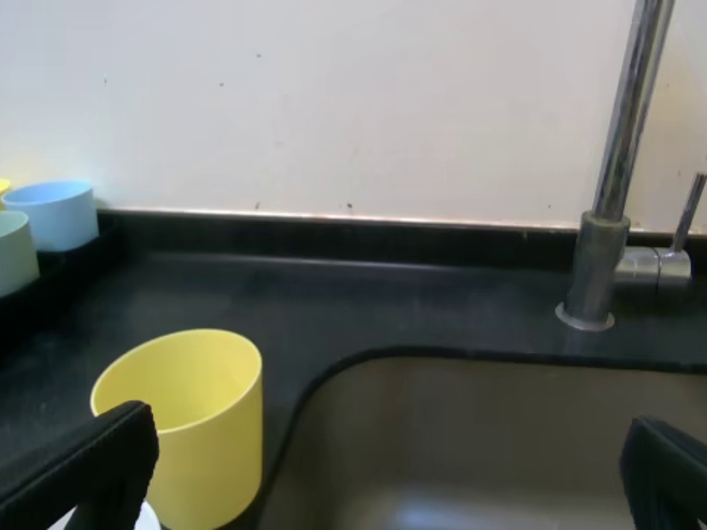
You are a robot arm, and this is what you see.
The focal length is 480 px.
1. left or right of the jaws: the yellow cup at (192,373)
left
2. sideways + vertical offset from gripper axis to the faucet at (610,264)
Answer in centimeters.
right by 16.9 cm, down by 10.6 cm
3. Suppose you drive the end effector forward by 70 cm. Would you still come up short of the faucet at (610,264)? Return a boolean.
false
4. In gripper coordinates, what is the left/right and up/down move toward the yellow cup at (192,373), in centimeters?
left by 11.3 cm, down by 10.2 cm
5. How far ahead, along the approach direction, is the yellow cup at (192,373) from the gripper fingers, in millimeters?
~130 mm
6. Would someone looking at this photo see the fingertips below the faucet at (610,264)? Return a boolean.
true
